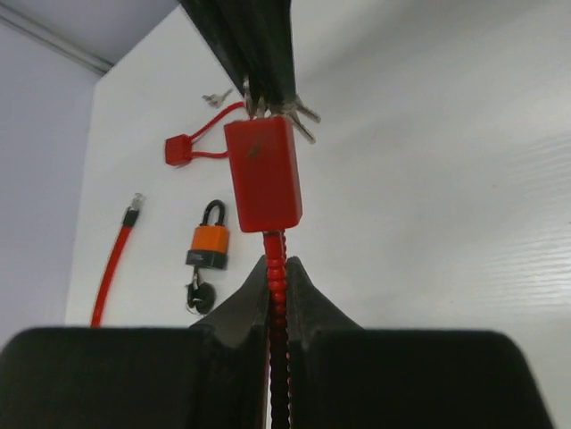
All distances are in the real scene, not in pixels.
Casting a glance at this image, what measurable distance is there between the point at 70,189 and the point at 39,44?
0.282 meters

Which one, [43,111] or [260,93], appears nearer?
[260,93]

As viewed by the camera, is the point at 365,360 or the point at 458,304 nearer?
the point at 365,360

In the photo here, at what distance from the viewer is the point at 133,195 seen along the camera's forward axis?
0.510 metres

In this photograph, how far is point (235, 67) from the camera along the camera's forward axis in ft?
0.328

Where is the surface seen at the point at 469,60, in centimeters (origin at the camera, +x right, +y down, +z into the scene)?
(12.8, -11.1, 24.1)

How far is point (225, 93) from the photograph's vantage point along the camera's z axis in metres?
0.414

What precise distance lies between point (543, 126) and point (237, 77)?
19.7 centimetres

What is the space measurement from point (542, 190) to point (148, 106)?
525 mm

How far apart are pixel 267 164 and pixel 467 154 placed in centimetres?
18.8

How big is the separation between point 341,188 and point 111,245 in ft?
1.291

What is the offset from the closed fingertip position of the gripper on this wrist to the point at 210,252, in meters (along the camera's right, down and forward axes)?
(-0.072, 0.014, 0.192)

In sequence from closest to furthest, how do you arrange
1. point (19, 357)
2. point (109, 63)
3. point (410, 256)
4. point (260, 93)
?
point (19, 357), point (260, 93), point (410, 256), point (109, 63)

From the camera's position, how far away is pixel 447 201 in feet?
0.757

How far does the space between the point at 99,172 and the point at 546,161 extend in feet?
2.068

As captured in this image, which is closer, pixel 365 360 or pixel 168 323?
pixel 365 360

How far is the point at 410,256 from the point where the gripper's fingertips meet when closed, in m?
0.126

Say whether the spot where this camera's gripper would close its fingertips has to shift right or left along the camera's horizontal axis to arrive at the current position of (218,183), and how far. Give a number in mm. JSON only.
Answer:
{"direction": "left", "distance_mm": 74}

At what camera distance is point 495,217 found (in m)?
0.211

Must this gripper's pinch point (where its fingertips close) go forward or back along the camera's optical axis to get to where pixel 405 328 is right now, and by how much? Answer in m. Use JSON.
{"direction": "forward", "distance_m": 0.081}

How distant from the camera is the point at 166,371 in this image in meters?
0.031

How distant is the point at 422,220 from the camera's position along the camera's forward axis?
0.782 ft

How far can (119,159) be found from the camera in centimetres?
56.6

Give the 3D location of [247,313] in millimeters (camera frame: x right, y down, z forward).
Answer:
(-10, 23, 87)

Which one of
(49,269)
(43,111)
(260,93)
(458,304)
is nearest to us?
(260,93)

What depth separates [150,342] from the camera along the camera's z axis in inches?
1.30

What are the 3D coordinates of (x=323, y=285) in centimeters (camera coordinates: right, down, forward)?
(2.8, 5.2, 27.6)
